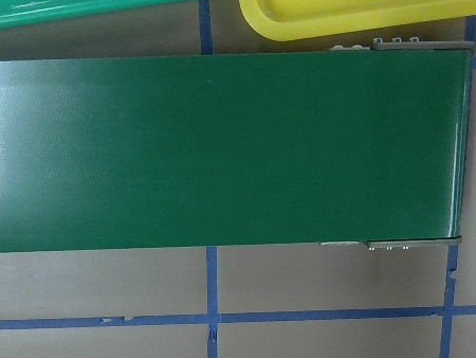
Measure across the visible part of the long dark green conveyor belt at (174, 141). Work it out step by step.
True span ≈ 14.6 cm
Edges: (172, 57), (177, 245)
Apparent span = sqrt((177 - 172)^2 + (245 - 57)^2) = 188 px
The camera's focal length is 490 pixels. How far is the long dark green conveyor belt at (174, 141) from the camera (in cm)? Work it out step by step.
Distance = focal length * true span / apparent span = 490 * 14.6 / 188 = 38.1 cm
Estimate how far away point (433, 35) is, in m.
0.439
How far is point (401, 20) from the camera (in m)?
0.408
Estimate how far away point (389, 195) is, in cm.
39.8
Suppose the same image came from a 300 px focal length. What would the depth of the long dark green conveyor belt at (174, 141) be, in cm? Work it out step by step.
Distance = focal length * true span / apparent span = 300 * 14.6 / 188 = 23.3 cm
